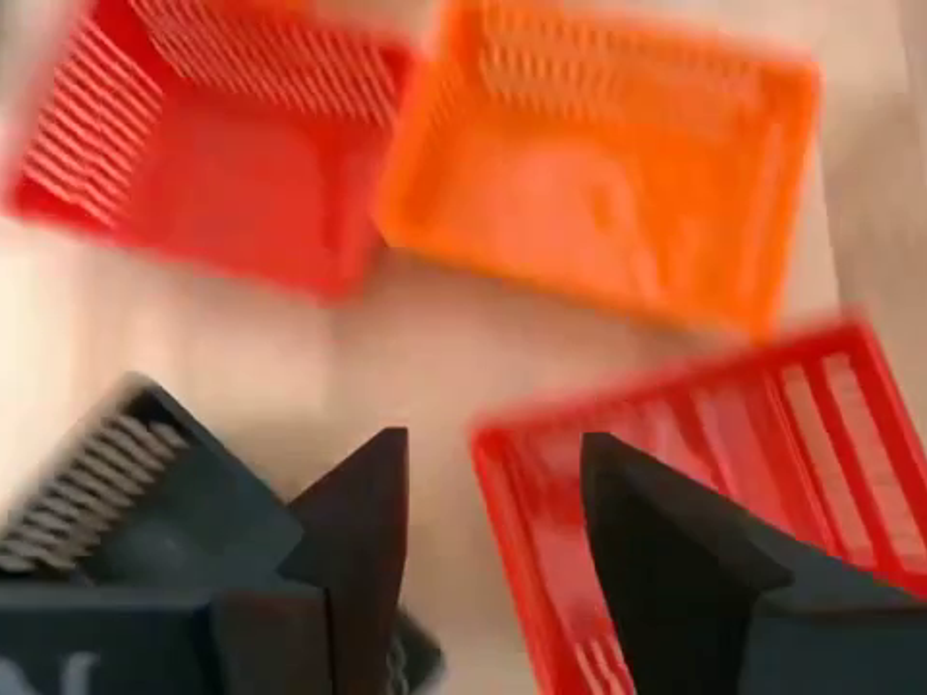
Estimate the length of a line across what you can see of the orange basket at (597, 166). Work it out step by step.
Physical size ≈ 15.6 cm
Edge pixels: (402, 116), (798, 201)
Size in the image = √((798 − 402)² + (201 − 116)²) = 405 px
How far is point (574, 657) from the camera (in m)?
0.265
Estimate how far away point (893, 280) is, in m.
0.285
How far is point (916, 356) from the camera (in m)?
0.280
